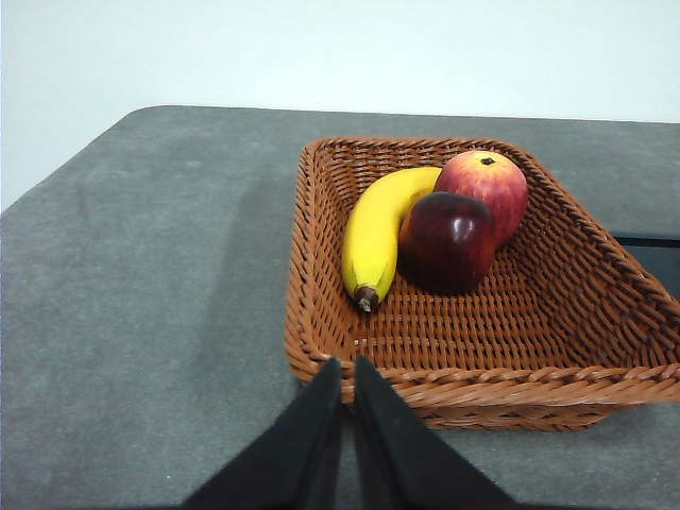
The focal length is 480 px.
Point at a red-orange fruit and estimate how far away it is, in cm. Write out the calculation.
Pixel: (489, 186)
Endpoints: (454, 157), (520, 220)
Apparent size = √((520 − 454)² + (220 − 157)²) = 91 px
Actual size ≈ 6.7 cm
Distance from the camera = focal length × actual size ÷ apparent size = 480 × 6.7 ÷ 91 = 35.3 cm
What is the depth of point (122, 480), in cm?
22.5
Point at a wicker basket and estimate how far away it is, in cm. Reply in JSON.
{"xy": [595, 308], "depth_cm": 28.3}
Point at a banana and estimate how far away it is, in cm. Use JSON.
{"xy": [377, 227], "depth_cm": 32.9}
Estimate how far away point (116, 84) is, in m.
0.689
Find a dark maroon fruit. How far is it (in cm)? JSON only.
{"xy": [446, 239], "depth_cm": 30.8}
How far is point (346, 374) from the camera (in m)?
0.196
